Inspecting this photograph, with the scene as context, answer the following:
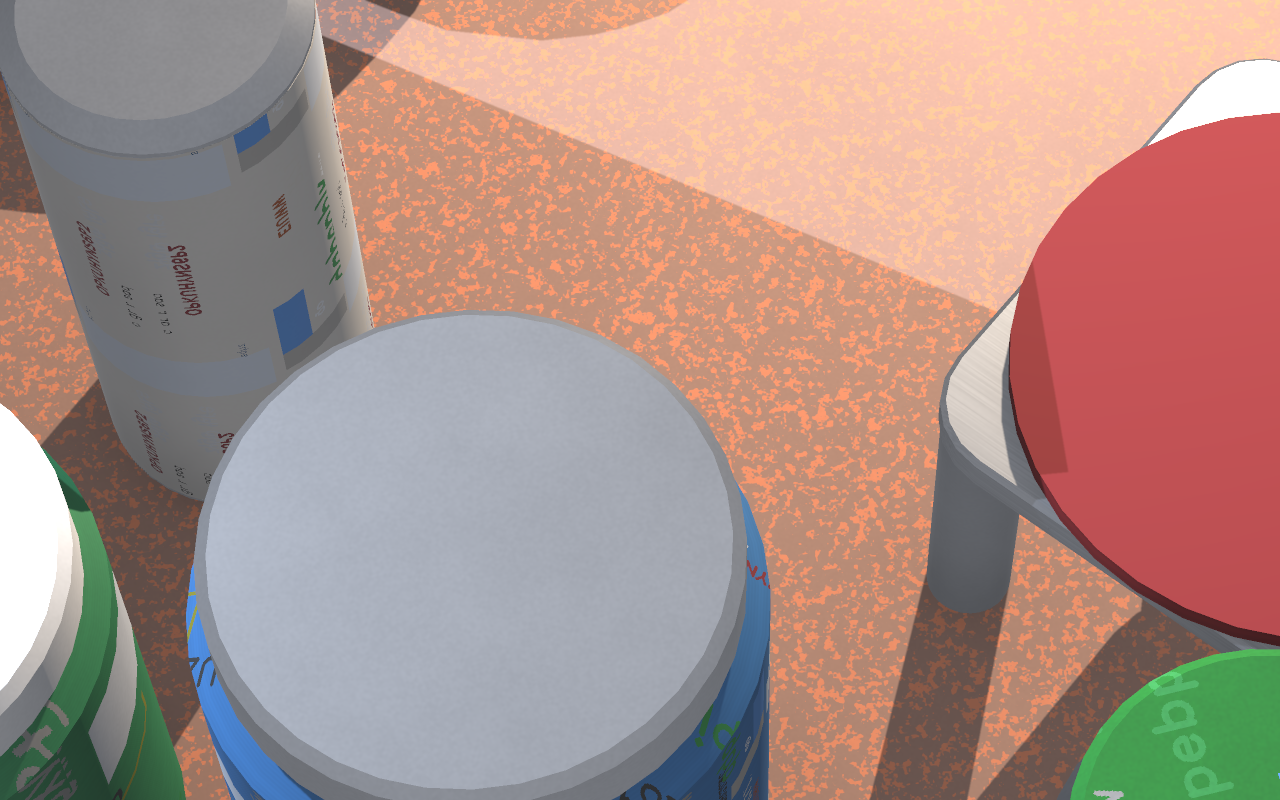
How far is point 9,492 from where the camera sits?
590mm

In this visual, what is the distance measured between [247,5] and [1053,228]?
150 millimetres

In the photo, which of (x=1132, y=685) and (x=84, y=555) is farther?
(x=1132, y=685)

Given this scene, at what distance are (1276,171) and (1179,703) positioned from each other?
142 mm

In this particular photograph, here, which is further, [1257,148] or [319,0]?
[319,0]

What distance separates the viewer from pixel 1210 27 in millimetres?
767

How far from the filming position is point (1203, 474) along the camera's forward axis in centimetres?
63.9

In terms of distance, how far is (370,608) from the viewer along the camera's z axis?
540 mm

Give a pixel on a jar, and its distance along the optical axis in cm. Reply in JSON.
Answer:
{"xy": [481, 578], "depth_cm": 54.2}

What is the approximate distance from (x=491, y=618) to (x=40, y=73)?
133 mm

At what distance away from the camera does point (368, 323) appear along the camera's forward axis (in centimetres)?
70.4

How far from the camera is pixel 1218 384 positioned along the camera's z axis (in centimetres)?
64.7

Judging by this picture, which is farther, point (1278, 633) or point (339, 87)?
point (339, 87)

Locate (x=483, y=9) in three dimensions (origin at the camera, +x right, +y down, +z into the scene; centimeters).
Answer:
(-3.2, -8.1, 77.4)

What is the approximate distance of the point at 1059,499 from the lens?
63.7 cm

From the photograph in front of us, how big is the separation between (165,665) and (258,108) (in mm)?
140

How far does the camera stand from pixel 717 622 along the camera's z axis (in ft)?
1.764

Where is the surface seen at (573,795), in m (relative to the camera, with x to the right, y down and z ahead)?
(-0.009, 0.056, 0.531)
